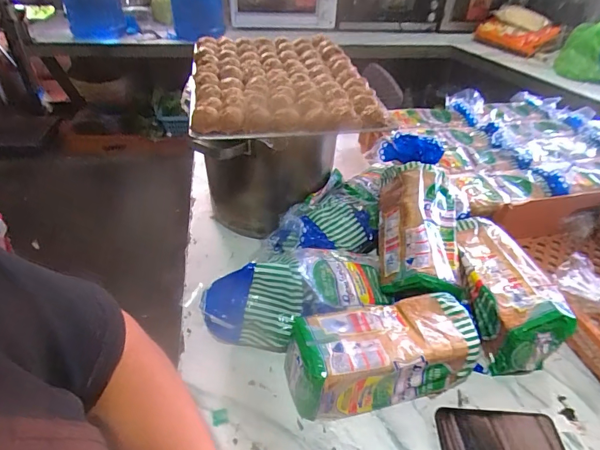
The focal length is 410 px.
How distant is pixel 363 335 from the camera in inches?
23.24

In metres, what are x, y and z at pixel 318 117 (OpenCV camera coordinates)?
(0.030, -0.176, 0.665)

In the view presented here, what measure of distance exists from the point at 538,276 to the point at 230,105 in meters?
0.58

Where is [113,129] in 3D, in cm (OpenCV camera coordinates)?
(-110.3, -56.3, 243.1)

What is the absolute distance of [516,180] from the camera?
93.0cm

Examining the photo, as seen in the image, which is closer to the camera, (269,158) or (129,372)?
(129,372)

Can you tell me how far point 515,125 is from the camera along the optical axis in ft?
3.81

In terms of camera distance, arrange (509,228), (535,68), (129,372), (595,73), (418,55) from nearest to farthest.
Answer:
1. (129,372)
2. (509,228)
3. (595,73)
4. (535,68)
5. (418,55)

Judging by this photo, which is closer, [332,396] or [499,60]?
[332,396]

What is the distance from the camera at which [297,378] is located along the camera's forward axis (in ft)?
1.95

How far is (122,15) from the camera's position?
2.07 m

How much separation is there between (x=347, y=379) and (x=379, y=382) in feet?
0.18

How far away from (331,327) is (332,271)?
114 millimetres

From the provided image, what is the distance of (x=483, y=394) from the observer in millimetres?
629

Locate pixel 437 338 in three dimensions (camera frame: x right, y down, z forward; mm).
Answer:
(197, 162, 587)

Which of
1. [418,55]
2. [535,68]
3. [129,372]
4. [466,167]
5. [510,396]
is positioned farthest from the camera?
[418,55]

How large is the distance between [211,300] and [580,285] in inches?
25.07

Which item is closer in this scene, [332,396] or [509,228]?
[332,396]

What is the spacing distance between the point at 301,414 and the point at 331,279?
20.4 centimetres

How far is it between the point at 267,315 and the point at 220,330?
79 millimetres

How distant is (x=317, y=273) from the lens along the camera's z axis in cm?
66.3

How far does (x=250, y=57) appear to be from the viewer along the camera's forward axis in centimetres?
83.9

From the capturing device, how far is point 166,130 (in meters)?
2.23
